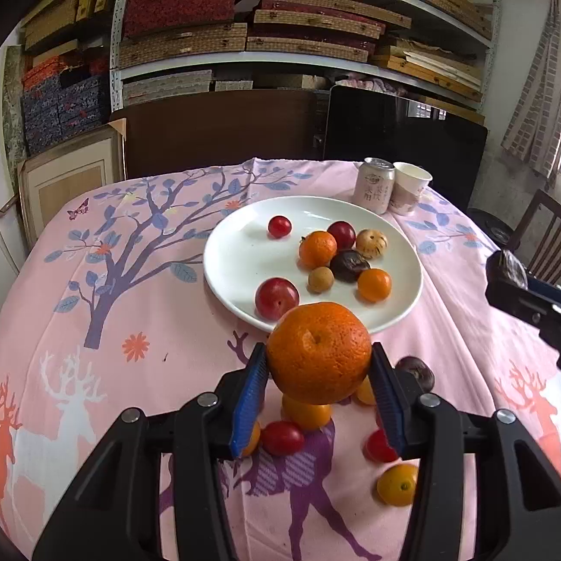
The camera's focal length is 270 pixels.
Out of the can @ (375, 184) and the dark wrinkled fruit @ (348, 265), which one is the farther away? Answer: the can
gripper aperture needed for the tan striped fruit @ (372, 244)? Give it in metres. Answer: approx. 0.041 metres
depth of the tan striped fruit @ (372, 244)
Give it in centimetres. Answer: approx. 32.3 centimetres
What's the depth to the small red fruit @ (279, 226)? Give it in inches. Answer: approx. 13.3 inches
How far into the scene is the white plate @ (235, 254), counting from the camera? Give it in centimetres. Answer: approx. 31.1 centimetres
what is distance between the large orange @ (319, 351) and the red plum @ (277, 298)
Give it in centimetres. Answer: approx. 14.1 centimetres
